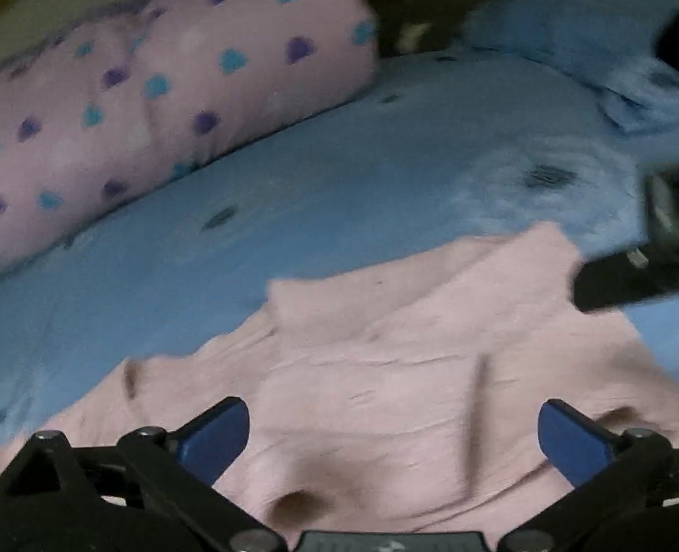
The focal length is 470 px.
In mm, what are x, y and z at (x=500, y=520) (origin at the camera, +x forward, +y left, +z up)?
(165, -64, -101)

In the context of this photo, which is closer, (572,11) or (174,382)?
(174,382)

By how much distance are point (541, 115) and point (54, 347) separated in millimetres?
618

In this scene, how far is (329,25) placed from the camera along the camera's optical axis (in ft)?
2.197

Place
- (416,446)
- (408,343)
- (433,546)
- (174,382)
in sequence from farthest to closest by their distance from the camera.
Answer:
(174,382)
(408,343)
(416,446)
(433,546)

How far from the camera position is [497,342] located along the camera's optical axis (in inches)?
9.23

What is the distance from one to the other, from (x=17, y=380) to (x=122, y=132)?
0.414 m

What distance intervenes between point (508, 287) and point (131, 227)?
58.9 cm

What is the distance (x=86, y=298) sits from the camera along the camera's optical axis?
1.724 ft

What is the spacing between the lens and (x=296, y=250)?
1.394 ft

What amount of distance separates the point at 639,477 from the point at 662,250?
0.055m

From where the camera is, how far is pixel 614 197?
31.9 cm

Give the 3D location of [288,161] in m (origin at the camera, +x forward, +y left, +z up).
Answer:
(0.650, 0.075, 0.162)

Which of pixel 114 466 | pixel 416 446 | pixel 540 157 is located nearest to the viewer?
pixel 114 466

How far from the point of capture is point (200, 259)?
0.490 meters

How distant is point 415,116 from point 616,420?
539 millimetres

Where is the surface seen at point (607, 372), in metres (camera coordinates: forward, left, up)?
(0.193, -0.127, -0.046)

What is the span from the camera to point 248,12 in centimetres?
64.1

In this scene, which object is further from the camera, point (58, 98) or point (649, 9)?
point (58, 98)

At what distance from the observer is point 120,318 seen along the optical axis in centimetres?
44.8

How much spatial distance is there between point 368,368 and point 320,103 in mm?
629

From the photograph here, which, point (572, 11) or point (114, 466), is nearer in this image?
point (114, 466)

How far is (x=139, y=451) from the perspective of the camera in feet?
0.284
